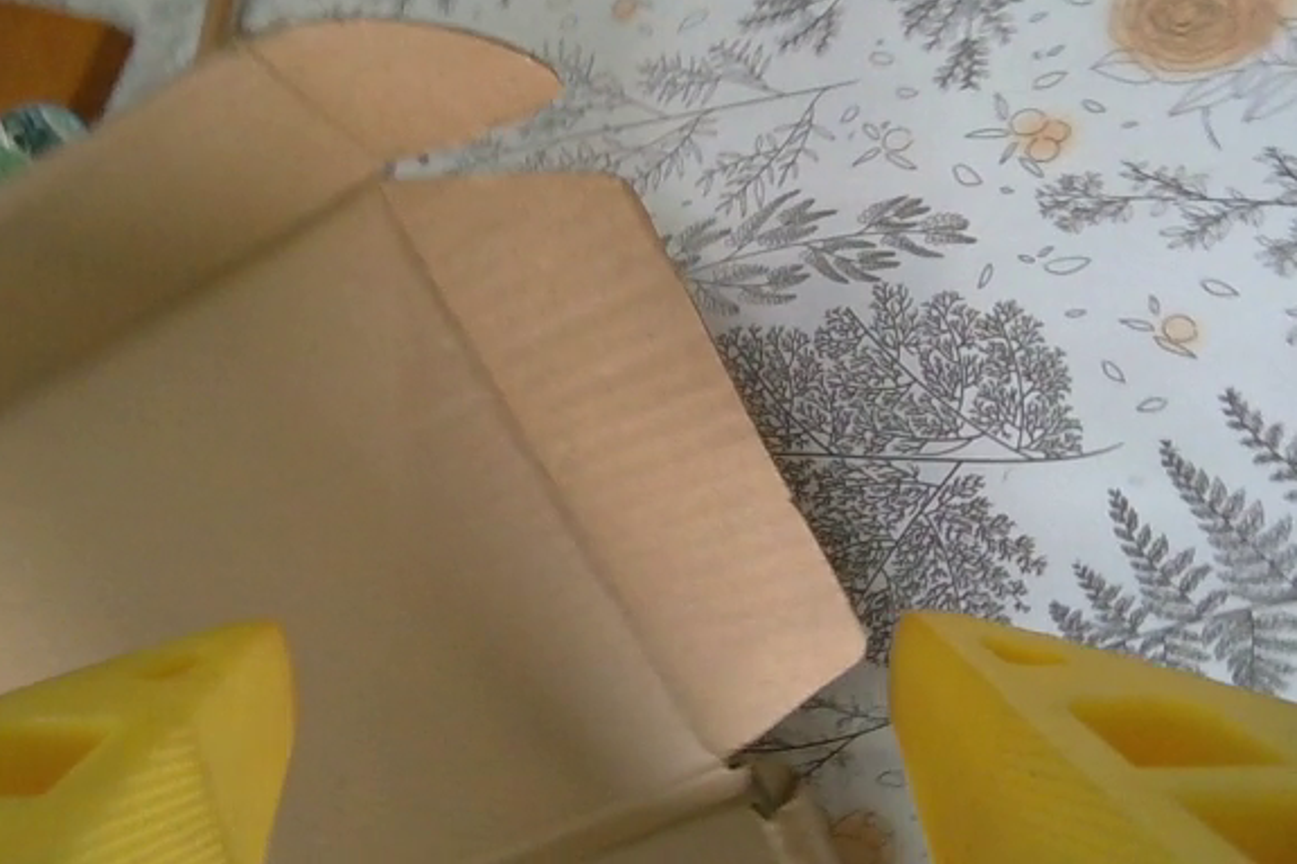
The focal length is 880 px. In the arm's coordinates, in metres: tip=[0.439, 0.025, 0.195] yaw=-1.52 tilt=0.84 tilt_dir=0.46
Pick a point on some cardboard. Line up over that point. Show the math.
Cardboard: at (210, 375)
Going straight down, the gripper lands at: (794, 633)
Error right in the image ~ -0.104 m
Error up in the image ~ 0.053 m
Image right, in the arm's axes = (cos(yaw), sin(yaw)) = (cos(-1.52), sin(-1.52)) = (0.051, -0.999)
Image up, in the arm's axes = (-sin(yaw), cos(yaw)) = (0.999, 0.051)
Move = error right * image right + error up * image up = -0.104 * (0.051, -0.999) + 0.053 * (0.999, 0.051) = (0.048, 0.107) m
New position = tip + move = (0.439, 0.025) + (0.048, 0.107) = (0.487, 0.132) m
Length of the move = sqrt(0.048**2 + 0.107**2) = 0.117 m
Lined up already (within 0.02 m)? 0.117 >= 0.02, so no
